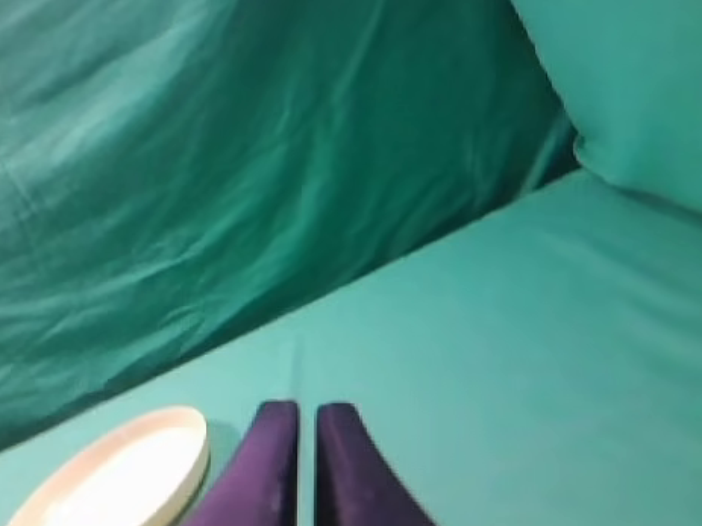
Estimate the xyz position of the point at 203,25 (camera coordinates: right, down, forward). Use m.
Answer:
(-0.137, -0.222, 0.686)

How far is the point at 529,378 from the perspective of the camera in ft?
1.56

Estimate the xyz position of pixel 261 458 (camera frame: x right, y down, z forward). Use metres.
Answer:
(-0.011, 0.025, 0.096)

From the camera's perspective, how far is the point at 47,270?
0.77m

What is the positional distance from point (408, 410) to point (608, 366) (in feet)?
0.43

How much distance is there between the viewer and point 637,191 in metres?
0.62

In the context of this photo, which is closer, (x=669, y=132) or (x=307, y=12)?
(x=669, y=132)

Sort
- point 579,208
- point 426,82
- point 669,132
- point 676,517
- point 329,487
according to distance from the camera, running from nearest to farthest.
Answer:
point 329,487, point 676,517, point 669,132, point 579,208, point 426,82

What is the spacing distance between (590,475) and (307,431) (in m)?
0.22

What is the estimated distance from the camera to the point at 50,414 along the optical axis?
822 mm

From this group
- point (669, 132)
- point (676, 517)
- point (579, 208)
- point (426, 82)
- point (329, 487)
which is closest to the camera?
point (329, 487)

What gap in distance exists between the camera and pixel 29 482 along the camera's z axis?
718 mm

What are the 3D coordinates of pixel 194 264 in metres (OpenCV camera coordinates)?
(-0.163, 0.002, 0.771)

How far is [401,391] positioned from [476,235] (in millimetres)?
221

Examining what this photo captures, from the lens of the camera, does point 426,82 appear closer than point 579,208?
No

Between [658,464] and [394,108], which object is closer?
[658,464]

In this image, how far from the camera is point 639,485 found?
364 millimetres

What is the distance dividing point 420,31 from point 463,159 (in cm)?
13.3

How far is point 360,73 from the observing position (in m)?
0.72

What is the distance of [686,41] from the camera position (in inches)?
17.78

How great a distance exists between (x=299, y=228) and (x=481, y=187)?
0.19 m

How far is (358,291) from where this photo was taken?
72.3cm

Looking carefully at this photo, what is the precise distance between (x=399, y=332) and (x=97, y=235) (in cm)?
34.2
